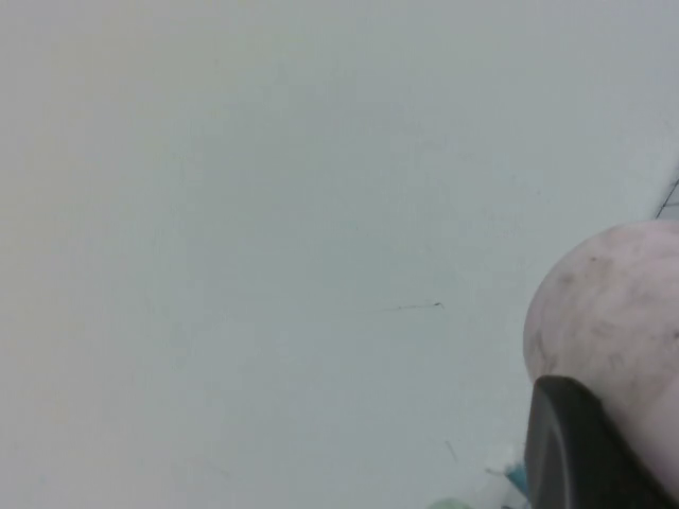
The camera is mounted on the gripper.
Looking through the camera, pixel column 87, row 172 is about 42.0 cm away.
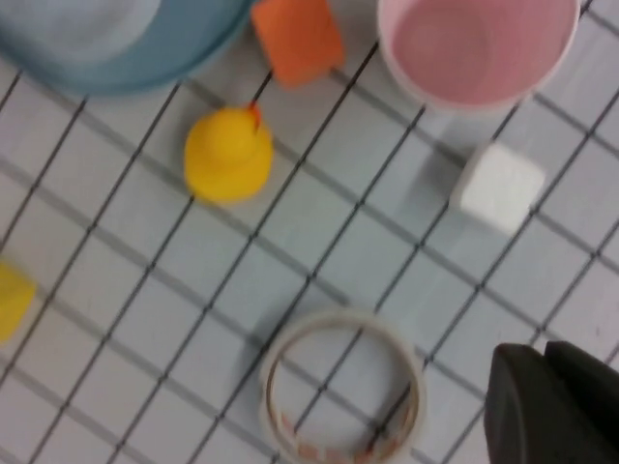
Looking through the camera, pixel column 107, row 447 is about 34.7 cm away.
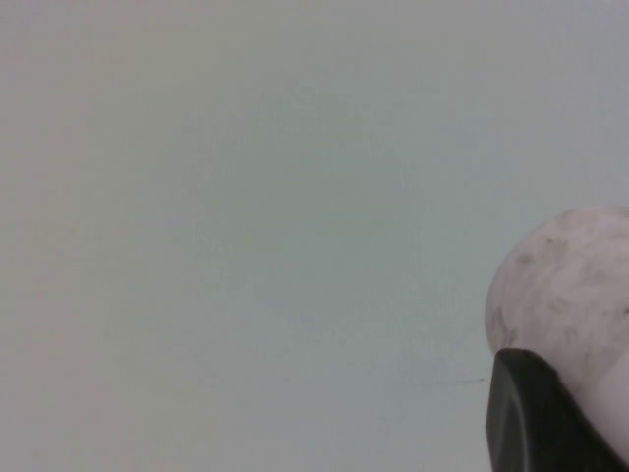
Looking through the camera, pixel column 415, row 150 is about 48.5 cm away.
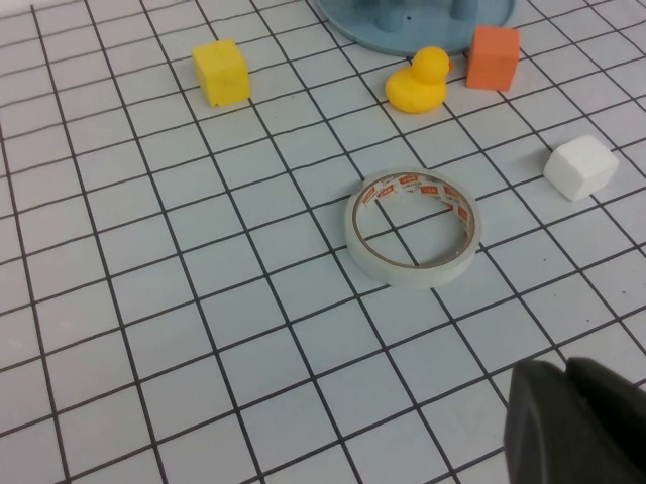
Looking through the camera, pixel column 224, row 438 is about 34.5 cm away.
